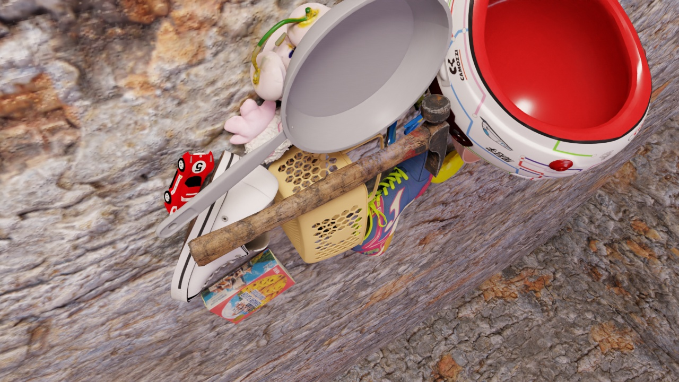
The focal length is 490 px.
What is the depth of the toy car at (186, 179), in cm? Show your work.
Edge pixels: (209, 151), (170, 214)
True size ≈ 8.8 cm
Apparent size = sqrt((209 - 170)^2 + (214 - 151)^2) = 74 px
Depth = focal length * true size / apparent size = 490 * 8.8 / 74 = 58.3 cm
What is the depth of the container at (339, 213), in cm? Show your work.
Edge pixels: (309, 152), (309, 263)
True size ≈ 16.2 cm
Apparent size = 263 - 152 = 111 px
Depth = focal length * true size / apparent size = 490 * 16.2 / 111 = 71.5 cm
